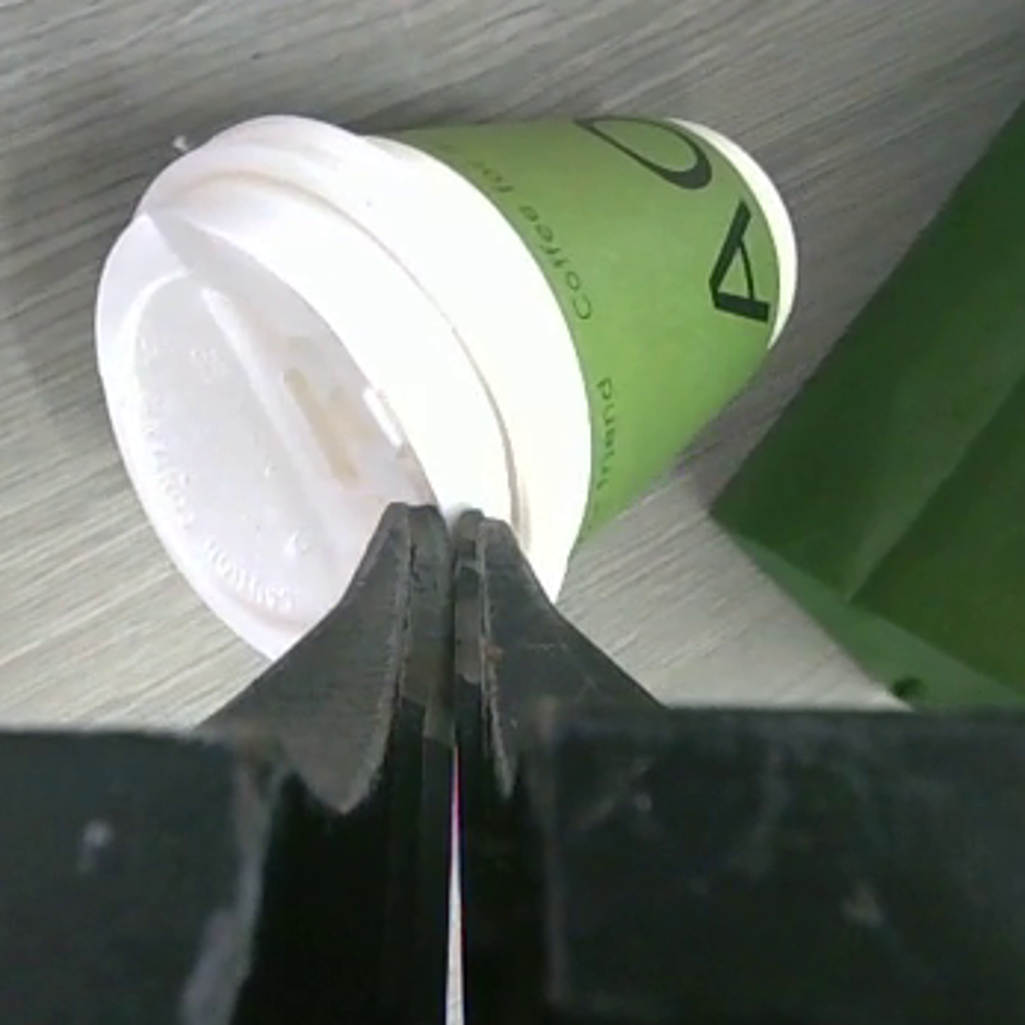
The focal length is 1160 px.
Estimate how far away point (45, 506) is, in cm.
23.5
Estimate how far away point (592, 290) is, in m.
0.166
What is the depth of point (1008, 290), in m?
0.294
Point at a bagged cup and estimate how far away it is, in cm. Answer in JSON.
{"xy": [494, 317], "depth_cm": 15.0}
